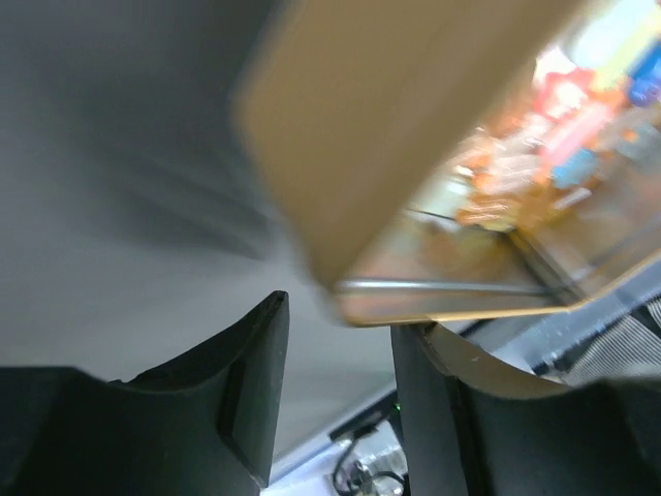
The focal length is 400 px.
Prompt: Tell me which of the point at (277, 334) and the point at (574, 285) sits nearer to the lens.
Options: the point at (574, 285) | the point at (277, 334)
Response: the point at (277, 334)

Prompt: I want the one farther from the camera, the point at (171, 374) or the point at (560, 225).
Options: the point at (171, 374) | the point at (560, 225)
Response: the point at (560, 225)

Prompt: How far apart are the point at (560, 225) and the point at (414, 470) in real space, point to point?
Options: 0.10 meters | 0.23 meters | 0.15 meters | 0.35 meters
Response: 0.15 meters

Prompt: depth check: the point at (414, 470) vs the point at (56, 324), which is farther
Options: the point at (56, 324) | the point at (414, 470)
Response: the point at (56, 324)

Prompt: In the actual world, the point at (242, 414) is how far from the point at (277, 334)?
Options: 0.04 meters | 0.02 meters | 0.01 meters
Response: 0.04 meters

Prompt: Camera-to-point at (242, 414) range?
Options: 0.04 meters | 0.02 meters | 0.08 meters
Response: 0.08 meters

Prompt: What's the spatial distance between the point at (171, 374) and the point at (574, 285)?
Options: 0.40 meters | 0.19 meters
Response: 0.19 meters

